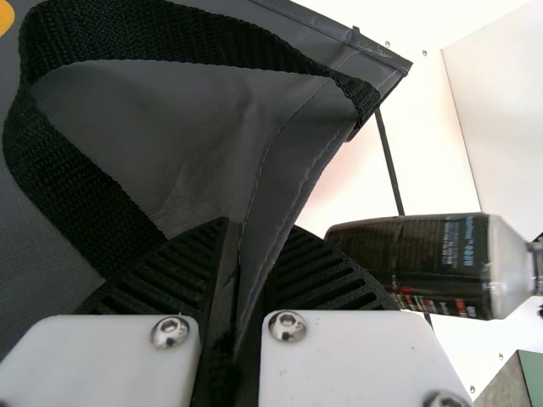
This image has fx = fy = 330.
From this vantage point, how far off is point [488, 101]? (in inches) No need to be exact.
=> 28 inches
camera-to-point [467, 104] minus camera-to-point [420, 193]? (in inches) No need to be exact.
=> 5 inches
I'd like to know which is nearer the camera: point [420, 142] or point [365, 163].
=> Point [365, 163]
Distance of point [463, 365] from the lens? (in inches) No need to be exact.
=> 24 inches
